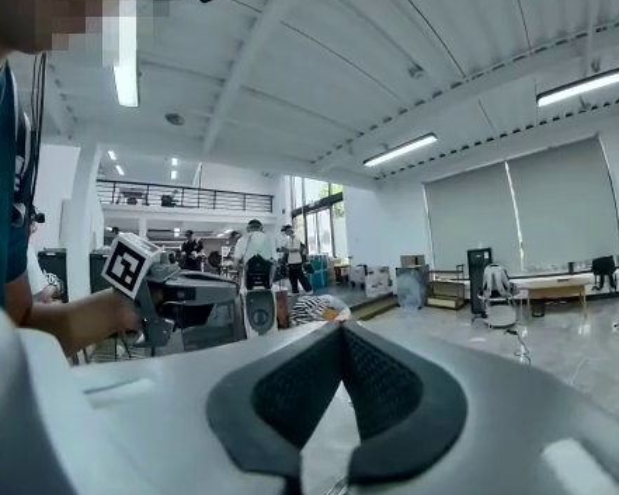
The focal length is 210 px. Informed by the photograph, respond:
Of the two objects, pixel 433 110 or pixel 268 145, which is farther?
pixel 268 145

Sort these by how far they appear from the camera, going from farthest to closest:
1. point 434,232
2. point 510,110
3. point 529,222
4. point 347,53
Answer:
point 434,232 → point 529,222 → point 510,110 → point 347,53

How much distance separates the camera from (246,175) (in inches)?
259.55

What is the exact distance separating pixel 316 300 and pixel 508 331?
2844 millimetres

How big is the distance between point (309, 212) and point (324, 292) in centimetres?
261.6

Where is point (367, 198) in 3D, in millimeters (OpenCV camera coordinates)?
(1456, -1242, 5180)

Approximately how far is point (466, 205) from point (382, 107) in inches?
106.55

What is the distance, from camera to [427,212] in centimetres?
405.5

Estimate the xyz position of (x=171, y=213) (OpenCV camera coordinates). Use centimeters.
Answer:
(-397.5, -85.5, 569.2)

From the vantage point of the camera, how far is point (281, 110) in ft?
7.28

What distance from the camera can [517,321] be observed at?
6.998ft

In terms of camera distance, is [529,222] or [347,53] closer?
[347,53]

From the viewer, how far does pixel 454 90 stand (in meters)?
1.63

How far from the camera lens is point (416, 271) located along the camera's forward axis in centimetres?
377.3

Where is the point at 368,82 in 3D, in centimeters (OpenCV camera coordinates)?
(56.5, -169.9, 173.6)

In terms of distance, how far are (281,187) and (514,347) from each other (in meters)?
6.93

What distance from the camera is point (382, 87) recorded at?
1.80 meters

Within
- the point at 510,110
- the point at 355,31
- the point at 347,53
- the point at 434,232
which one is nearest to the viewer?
the point at 355,31

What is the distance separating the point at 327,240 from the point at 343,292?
1794mm

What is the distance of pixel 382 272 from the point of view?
464.0 centimetres

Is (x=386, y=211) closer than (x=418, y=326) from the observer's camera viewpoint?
No

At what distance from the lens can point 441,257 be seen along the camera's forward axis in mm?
3924

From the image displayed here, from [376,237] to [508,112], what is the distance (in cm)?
377.7
